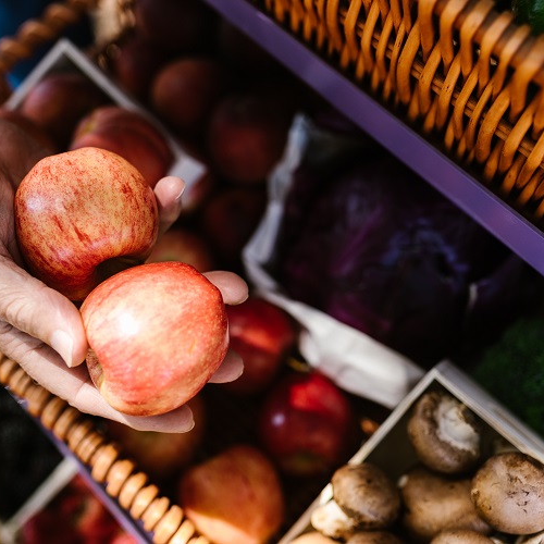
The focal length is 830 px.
Question: Looking at the red apple at (84, 219), how wide is it? Tell me briefly.
Answer: The physical width of the red apple at (84, 219) comes out to 7.4cm.

Question: I'd like the distance from the camera to the mushroom cap at (517, 493). Tell me briefly.
Answer: The mushroom cap at (517, 493) sits 40.4cm from the camera.

Question: How far are the red apple at (84, 219) and the mushroom cap at (517, 493) from each other? Tell me briefly.
Answer: The red apple at (84, 219) and the mushroom cap at (517, 493) sit about 25.0cm from each other.

Question: At what distance from the camera does the red apple at (84, 219) appear? Tell me briefly.
Answer: The depth of the red apple at (84, 219) is 41.0cm.

